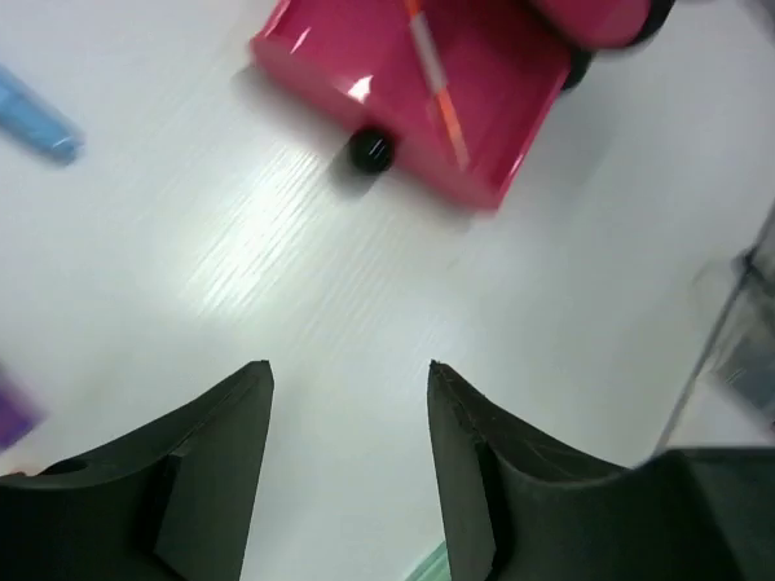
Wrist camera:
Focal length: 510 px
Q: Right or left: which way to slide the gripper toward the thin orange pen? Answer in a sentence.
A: I'd say right.
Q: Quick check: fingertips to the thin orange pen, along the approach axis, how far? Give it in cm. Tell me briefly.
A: About 26.9 cm.
